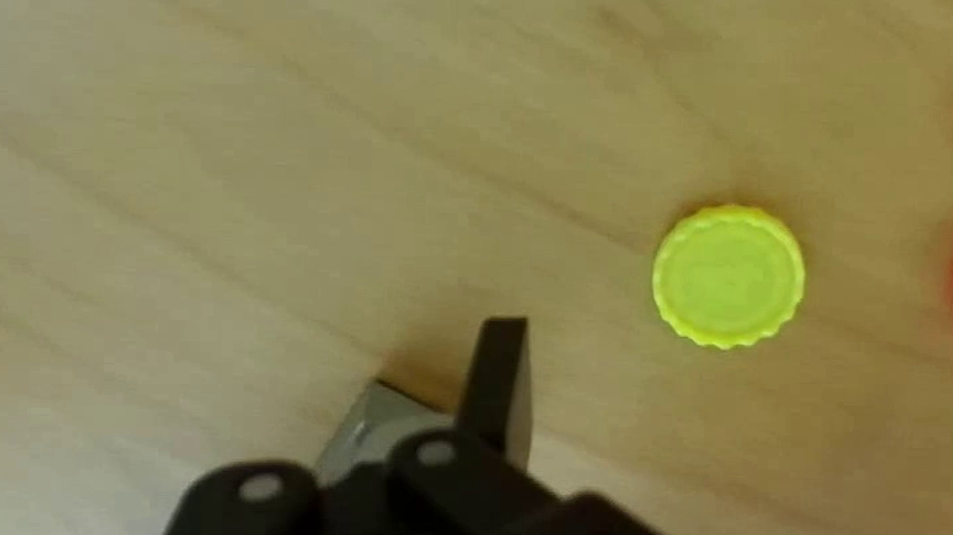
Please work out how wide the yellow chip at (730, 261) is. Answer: 3.1 cm
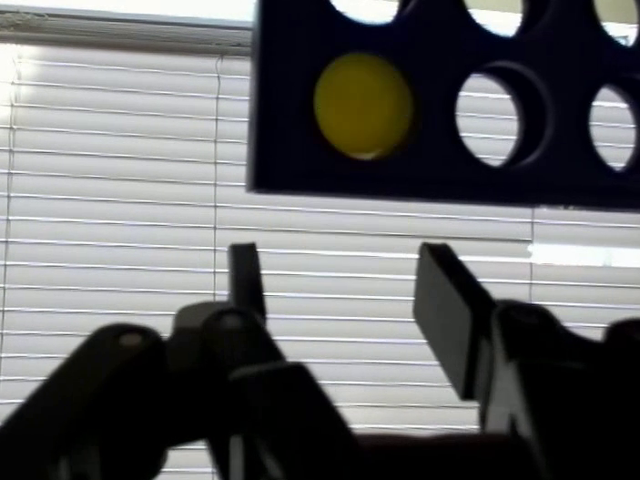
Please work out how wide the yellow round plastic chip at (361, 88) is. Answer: 2.5 cm
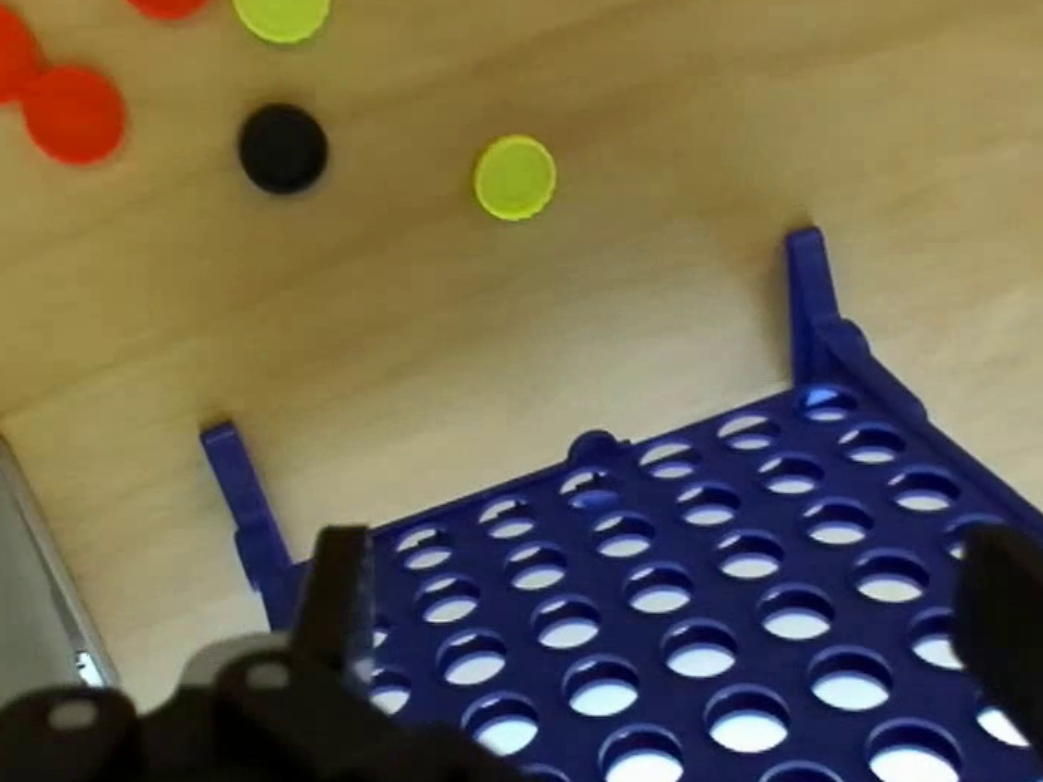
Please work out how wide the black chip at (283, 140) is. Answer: 3.1 cm
